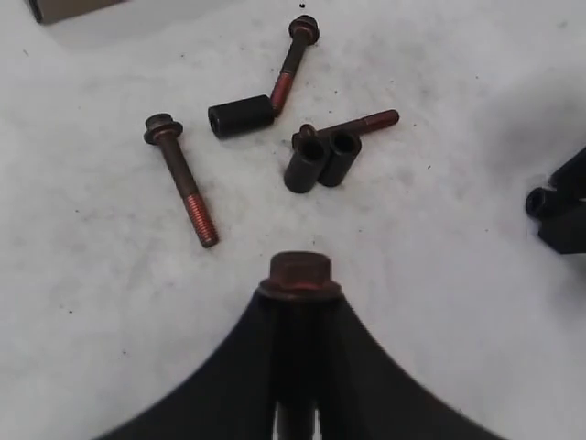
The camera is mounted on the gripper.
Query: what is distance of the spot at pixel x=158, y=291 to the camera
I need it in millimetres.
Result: 212 mm from the camera.
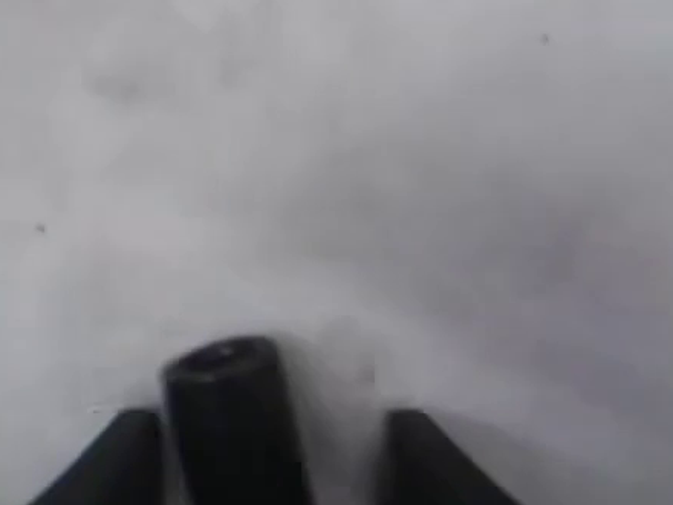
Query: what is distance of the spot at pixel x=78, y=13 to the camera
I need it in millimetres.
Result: 111 mm from the camera.
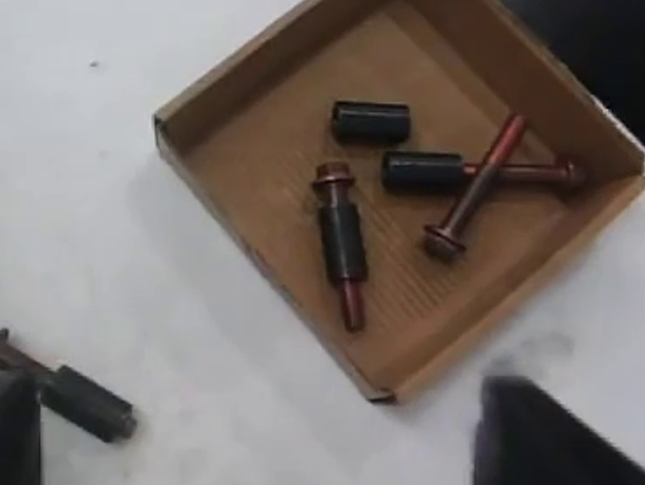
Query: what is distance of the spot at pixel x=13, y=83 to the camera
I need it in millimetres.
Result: 389 mm from the camera.
